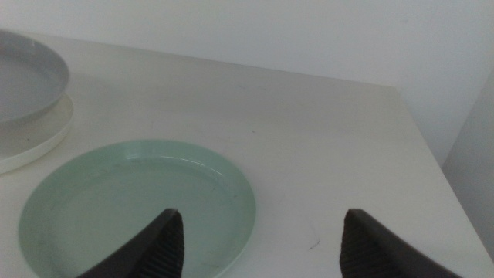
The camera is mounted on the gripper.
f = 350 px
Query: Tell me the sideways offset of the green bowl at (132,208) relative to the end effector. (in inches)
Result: Looks like 4.3in left.
